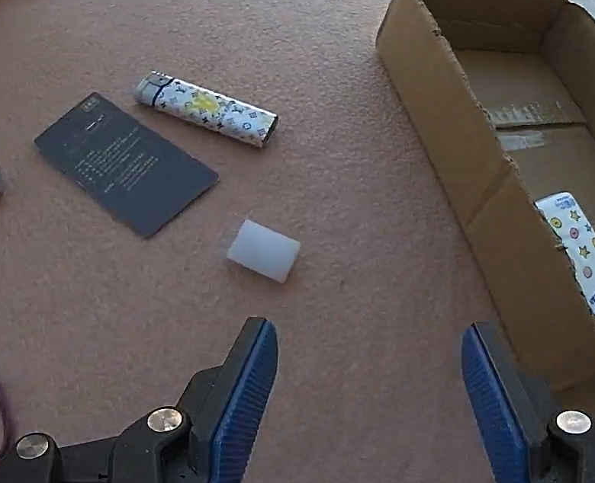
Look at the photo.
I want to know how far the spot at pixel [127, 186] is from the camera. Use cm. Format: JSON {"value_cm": 22.7}
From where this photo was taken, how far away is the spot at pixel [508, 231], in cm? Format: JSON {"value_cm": 20.5}
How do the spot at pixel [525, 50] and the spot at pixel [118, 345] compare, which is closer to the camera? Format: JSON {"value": "spot at pixel [118, 345]"}
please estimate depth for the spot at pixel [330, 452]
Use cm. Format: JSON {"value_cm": 18.6}
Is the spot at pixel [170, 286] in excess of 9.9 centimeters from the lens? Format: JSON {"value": true}
